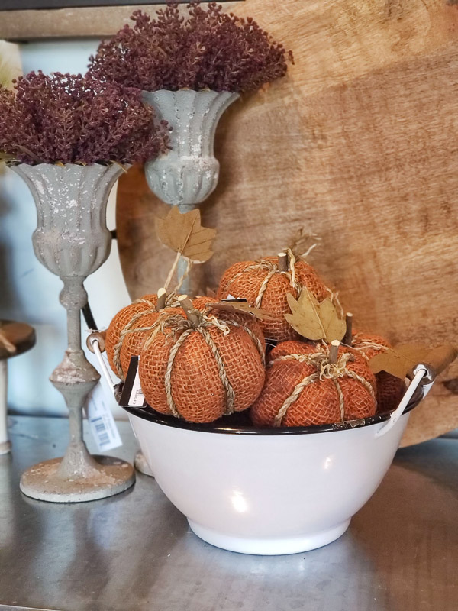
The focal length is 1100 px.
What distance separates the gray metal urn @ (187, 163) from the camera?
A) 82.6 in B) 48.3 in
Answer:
B) 48.3 in
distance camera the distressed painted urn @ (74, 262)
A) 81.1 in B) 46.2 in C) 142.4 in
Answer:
B) 46.2 in
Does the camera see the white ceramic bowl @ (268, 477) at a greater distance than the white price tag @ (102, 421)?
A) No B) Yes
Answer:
A) No
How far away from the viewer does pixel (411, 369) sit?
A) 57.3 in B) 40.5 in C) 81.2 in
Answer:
B) 40.5 in
